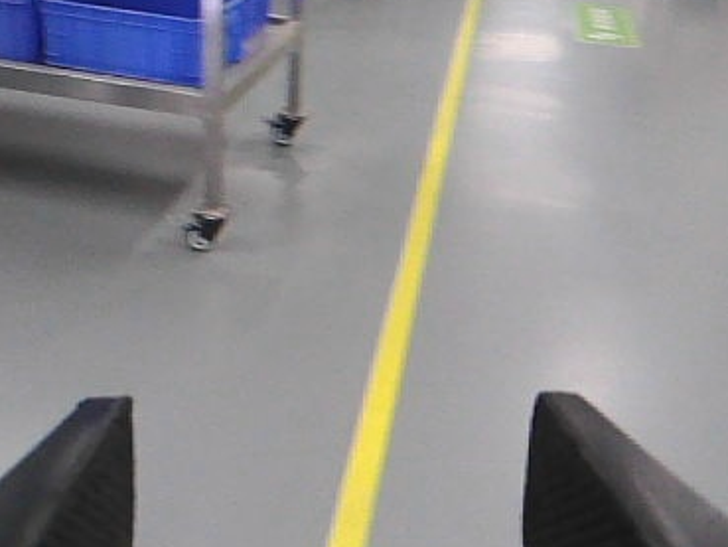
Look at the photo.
Of the two, the spot at (509, 168) and the wheeled steel rack @ (218, 40), which is closest to the camera? Answer: the wheeled steel rack @ (218, 40)
what depth is the spot at (551, 210) at
[feet] Roughly is fine. Answer: ~9 feet
How far off is the spot at (261, 478) from whoever took this picture (feet)? Roughly is fine. Answer: ~6 feet
Which would the camera see as farther away: the spot at (537, 133) or the spot at (221, 109)? Answer: the spot at (537, 133)
